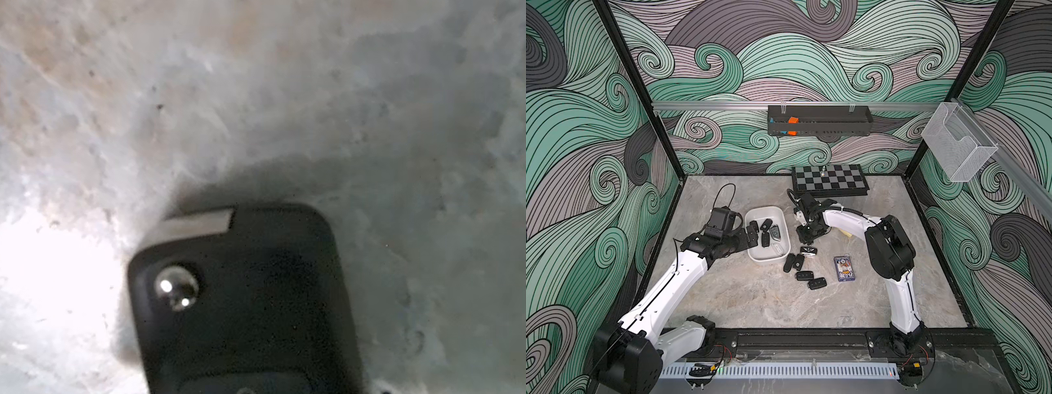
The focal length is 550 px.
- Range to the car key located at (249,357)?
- 88mm
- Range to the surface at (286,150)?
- 93mm
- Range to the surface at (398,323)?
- 102mm
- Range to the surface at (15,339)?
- 100mm
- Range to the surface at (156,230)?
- 93mm
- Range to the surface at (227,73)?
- 89mm
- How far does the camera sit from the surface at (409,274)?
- 100mm
